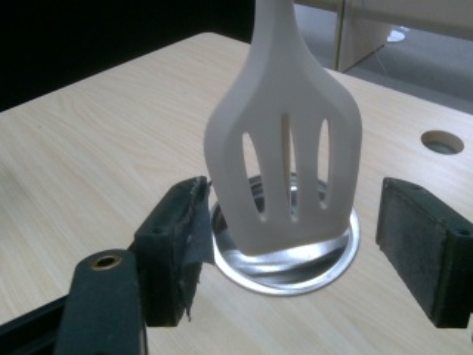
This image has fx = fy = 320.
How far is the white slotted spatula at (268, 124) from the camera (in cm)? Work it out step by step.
Physical span: about 7.2 cm
Edges: (204, 139), (354, 106)
Apparent span = sqrt((354 - 204)^2 + (139 - 106)^2) = 154 px
Distance from the camera = focal length * physical span / apparent span = 320 * 7.2 / 154 = 15.0 cm
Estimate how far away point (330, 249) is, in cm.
28.8
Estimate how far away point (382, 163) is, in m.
0.373
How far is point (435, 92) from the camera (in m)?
1.672
